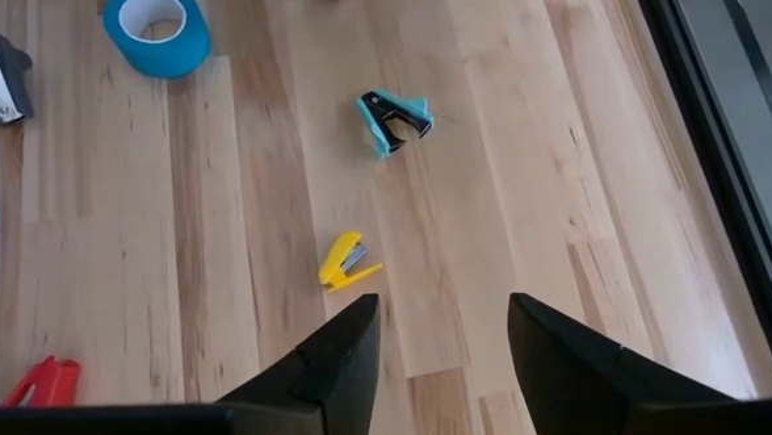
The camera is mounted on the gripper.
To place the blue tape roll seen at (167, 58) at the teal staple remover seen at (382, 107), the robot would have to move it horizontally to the right in the image.
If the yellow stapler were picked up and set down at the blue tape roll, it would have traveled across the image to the left.
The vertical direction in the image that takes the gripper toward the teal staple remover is up.
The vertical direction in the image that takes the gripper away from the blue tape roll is down.
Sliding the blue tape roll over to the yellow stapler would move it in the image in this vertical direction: down.
